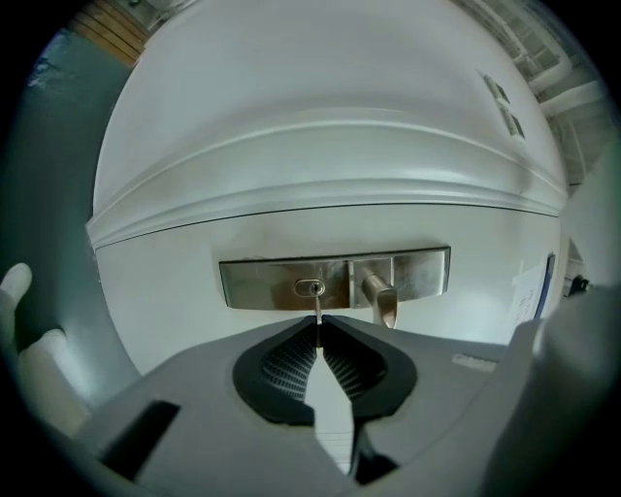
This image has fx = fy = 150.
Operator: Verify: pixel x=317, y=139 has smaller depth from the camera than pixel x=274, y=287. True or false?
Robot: true
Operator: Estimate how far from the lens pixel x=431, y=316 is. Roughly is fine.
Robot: Looks like 18 cm.
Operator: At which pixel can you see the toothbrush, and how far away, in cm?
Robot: The camera can't see the toothbrush from here.
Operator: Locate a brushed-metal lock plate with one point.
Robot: x=261, y=282
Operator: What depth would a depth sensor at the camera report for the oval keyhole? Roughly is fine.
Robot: Depth: 17 cm.
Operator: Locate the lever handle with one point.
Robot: x=382, y=300
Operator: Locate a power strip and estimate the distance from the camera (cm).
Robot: I can't tell, because I don't see any power strip.
